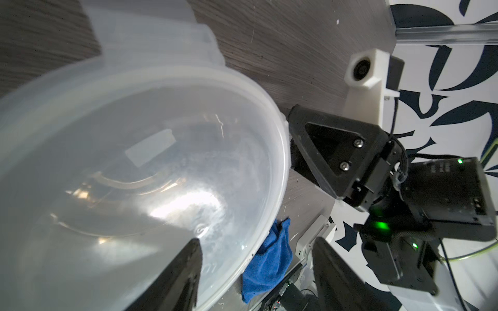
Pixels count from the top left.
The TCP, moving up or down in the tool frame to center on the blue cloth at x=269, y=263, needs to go twenty-two centimetres down.
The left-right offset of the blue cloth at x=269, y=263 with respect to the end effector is three centimetres right.
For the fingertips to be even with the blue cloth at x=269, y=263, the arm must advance thirteen centimetres.
